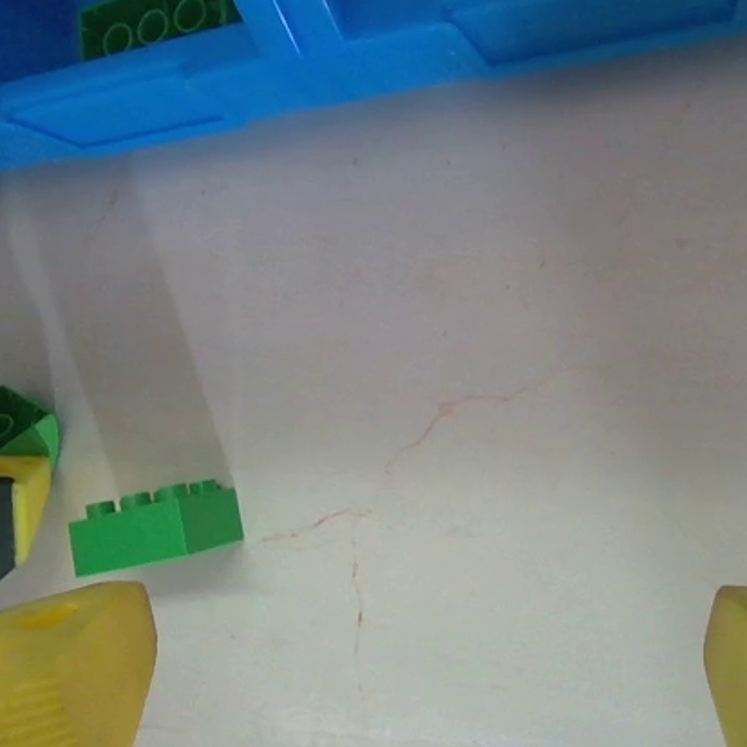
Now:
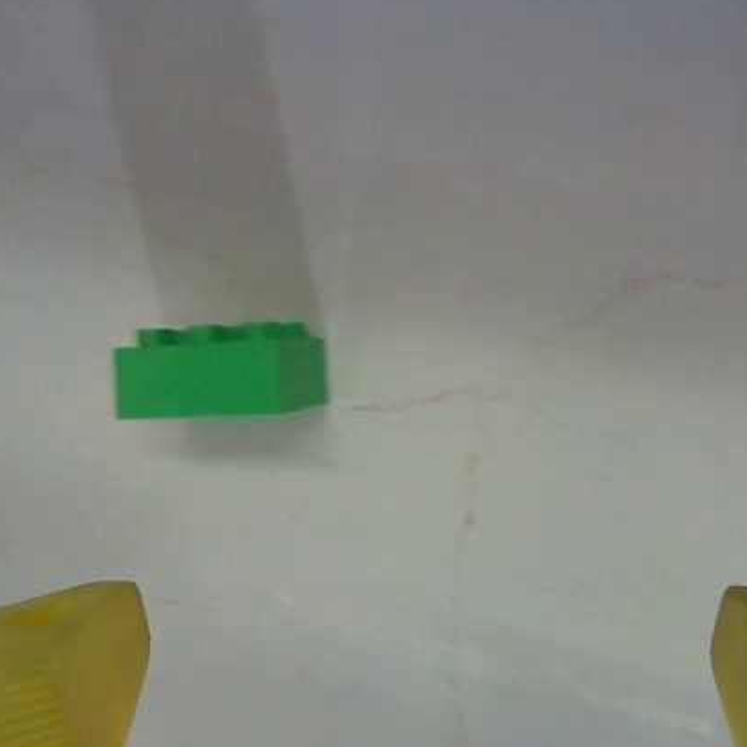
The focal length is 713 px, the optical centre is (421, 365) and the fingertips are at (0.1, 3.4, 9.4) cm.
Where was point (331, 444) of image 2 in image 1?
[250, 571]
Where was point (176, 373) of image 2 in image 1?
[119, 533]
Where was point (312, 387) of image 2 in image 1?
[229, 528]
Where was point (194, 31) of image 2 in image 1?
[117, 272]
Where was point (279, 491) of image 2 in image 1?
[218, 616]
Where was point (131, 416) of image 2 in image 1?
[87, 573]
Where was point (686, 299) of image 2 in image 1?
[487, 413]
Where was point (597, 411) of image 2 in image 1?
[439, 513]
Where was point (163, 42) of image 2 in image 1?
[97, 284]
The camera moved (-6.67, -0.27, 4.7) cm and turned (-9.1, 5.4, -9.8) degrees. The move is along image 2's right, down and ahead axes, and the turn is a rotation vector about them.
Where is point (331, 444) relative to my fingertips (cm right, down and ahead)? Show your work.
In image 1: (250, 571)
Lens distortion: small
With the camera's turn undone = (250, 571) rotated by (9.1, -5.4, 9.8) degrees = (160, 420)
Disparity in x = 160 - 331 = -171 px
Pixels from centre = 160 - 421 = -261 px
Depth = (focal length * move right - pixels from centre * move ahead) / disparity = (713 * (-6.67) - (-261) * 4.7) / (-171) = (-4755.71 - (-1226.7)) / (-171) = -3529.01 / (-171) = 20.6 cm
Right of the camera = (x - centre x) * depth / focal length = (331 - 421) * 20.6 / 713 = -2.6 cm
Down from the camera = (y - centre y) * depth / focal length = (444 - 365) * 20.6 / 713 = 2.3 cm
From the fingertips = (right, down, depth) - fingertips = (-2.6, 2.3, 20.6) - (0.1, 3.4, 9.4) = (-2.7, -1.1, 11.2) cm
Would the fingertips close on that exact spot? no
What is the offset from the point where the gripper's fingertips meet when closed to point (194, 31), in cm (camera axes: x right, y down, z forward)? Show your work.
In image 1: (117, 272)
Lens distortion: small
With the camera's turn undone = (117, 272) rotated by (9.1, -5.4, 9.8) degrees = (52, 85)
Disparity in x = 52 - 194 = -142 px
Pixels from centre = 52 - 421 = -369 px
Depth = (focal length * move right - pixels from centre * move ahead) / disparity = (713 * (-6.67) - (-369) * 4.7) / (-142) = (-4755.71 - (-1734.3)) / (-142) = -3021.41 / (-142) = 21.3 cm
Right of the camera ~ -6.9 cm
Down from the camera ~ -10.1 cm
From the fingertips = (right, down, depth) - fingertips = (-6.9, -10.1, 21.3) - (0.1, 3.4, 9.4) = (-7.0, -13.5, 11.9) cm
Would the fingertips close on that exact spot? no
